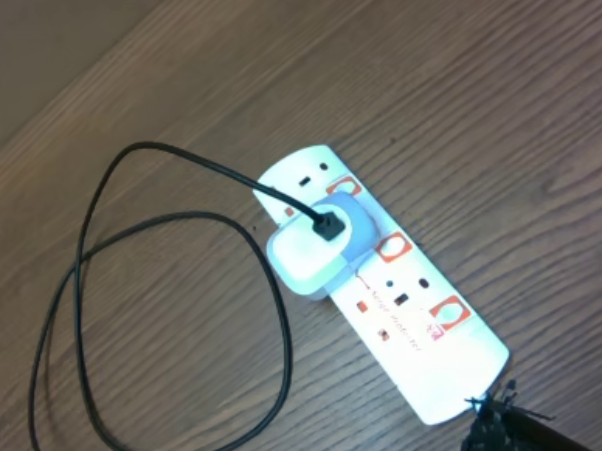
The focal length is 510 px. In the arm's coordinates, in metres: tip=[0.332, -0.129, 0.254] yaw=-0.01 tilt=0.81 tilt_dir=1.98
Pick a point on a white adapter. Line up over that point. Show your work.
White adapter: at (441, 354)
Where the gripper would land: (387, 404)
Error right in the image ≈ 0.036 m
Error up in the image ≈ 0.028 m
Image right, in the arm's axes = (cos(yaw), sin(yaw)) = (cos(-0.01), sin(-0.01)) = (1.000, -0.010)
Image up, in the arm's axes = (-sin(yaw), cos(yaw)) = (0.010, 1.000)
Move = error right × image right + error up × image up = 0.036 × (1.000, -0.010) + 0.028 × (0.010, 1.000) = (0.036, 0.028) m
Target = tip + move = (0.332, -0.129) + (0.036, 0.028) = (0.368, -0.101) m
Length of the move = √(0.036² + 0.028²) = 0.046 m
Lined up already (within 0.02 m)? 0.046 ≥ 0.02, so no
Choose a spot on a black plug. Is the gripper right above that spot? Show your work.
Black plug: at (331, 227)
Where the gripper would land: (387, 404)
Error right in the image ≈ -0.019 m
Error up in the image ≈ 0.104 m
Image right, in the arm's axes = (cos(yaw), sin(yaw)) = (cos(-0.01), sin(-0.01)) = (1.000, -0.010)
Image up, in the arm's axes = (-sin(yaw), cos(yaw)) = (0.010, 1.000)
Move = error right × image right + error up × image up = -0.019 × (1.000, -0.010) + 0.104 × (0.010, 1.000) = (-0.018, 0.104) m
Target = tip + move = (0.332, -0.129) + (-0.018, 0.104) = (0.314, -0.025) m
Length of the move = √((-0.018)² + 0.104²) = 0.106 m
Lined up (within 0.02 m)? 0.106 ≥ 0.02, so no
